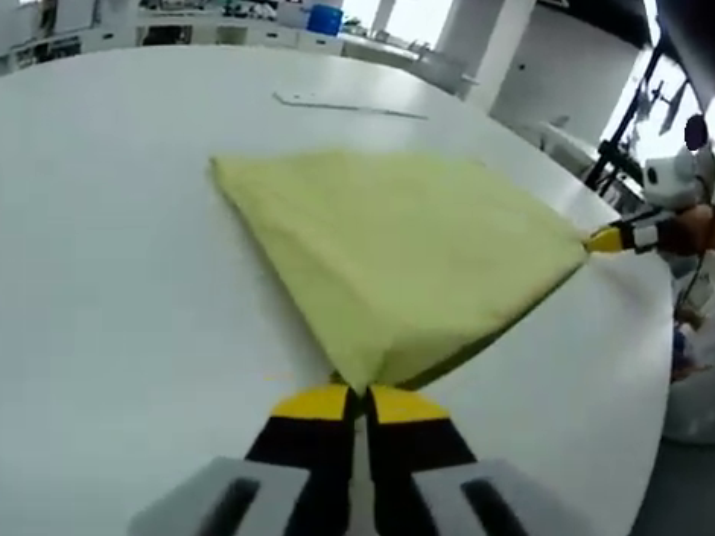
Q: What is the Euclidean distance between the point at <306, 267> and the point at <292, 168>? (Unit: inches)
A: 5.0
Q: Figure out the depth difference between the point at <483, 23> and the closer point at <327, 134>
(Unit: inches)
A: 115.5
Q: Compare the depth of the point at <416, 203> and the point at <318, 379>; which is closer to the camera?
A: point at <318, 379>
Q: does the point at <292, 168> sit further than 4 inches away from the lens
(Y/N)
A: Y
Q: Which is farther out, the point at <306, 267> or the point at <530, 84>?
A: point at <530, 84>
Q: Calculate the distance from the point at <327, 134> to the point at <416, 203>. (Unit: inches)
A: 6.1
